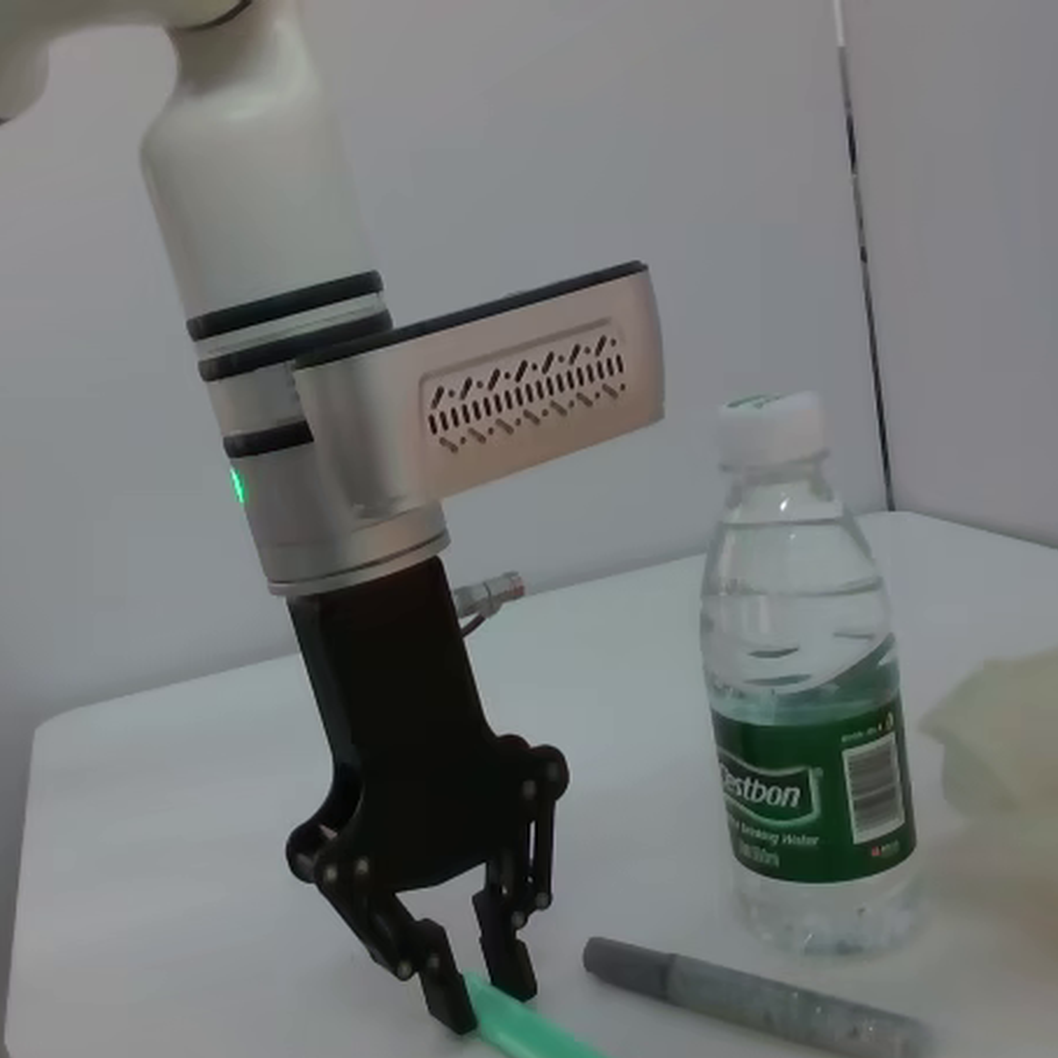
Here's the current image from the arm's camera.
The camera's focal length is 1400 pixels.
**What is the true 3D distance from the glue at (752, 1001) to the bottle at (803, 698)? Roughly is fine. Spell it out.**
ninety-two millimetres

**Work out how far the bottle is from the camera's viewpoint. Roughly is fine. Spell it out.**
four hundred thirty-eight millimetres

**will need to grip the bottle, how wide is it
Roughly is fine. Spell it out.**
sixty-one millimetres

